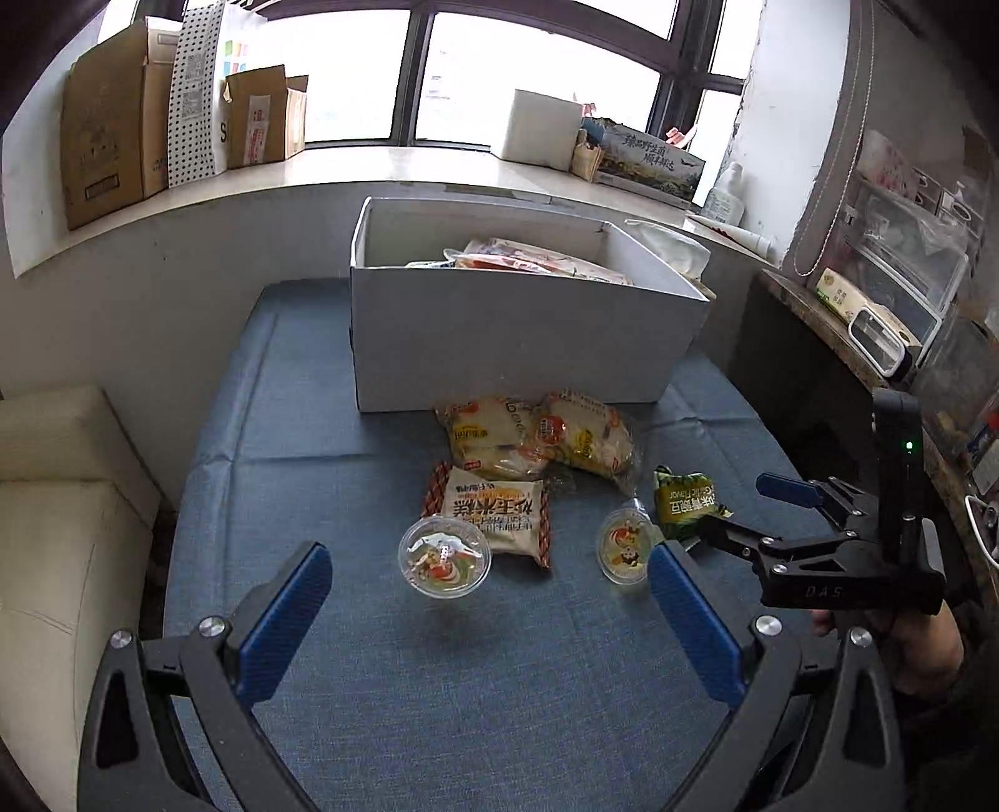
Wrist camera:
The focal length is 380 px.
the small jelly cup @ (x=445, y=556) depth (from camera) - 190 mm
the small jelly cup @ (x=445, y=556) width, estimated - 48 mm
dist the small jelly cup @ (x=445, y=556) to the white box @ (x=435, y=336) - 144 mm
